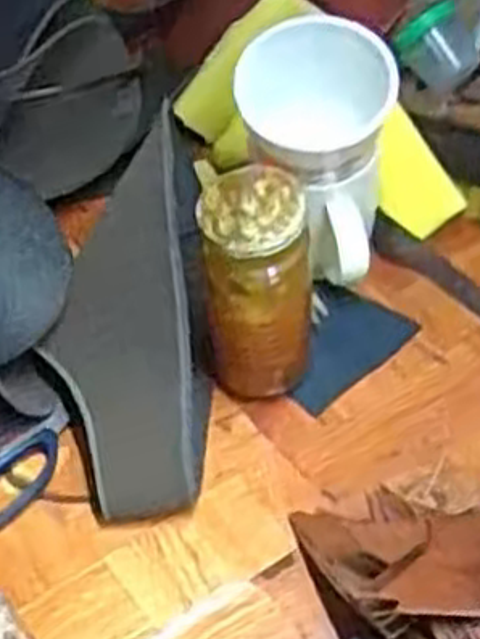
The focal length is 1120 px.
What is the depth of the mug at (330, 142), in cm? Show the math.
Endpoints: (360, 23), (318, 280)
Actual size ≈ 16.1 cm
Apparent size = √((360 - 318)² + (280 - 23)²) = 260 px
Depth = focal length × actual size / apparent size = 1120 × 16.1 / 260 = 69.4 cm
